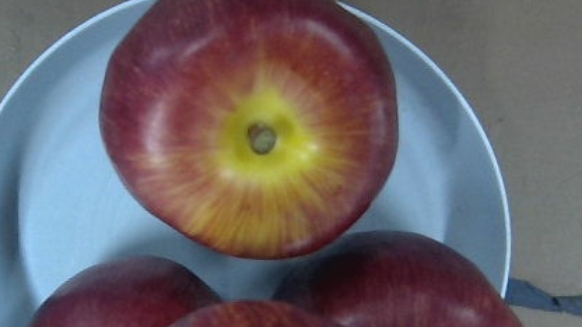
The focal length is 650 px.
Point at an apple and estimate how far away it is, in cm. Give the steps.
Pixel: (248, 94)
Endpoints: (129, 31), (375, 195)
Size in the image = √((375 − 129)² + (195 − 31)²) = 296 px
Real size ≈ 7.4 cm
Distance = focal length × real size ÷ size in the image = 650 × 7.4 ÷ 296 = 16.2 cm
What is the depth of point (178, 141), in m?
0.153
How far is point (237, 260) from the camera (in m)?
0.230
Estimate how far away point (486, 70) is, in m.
0.212
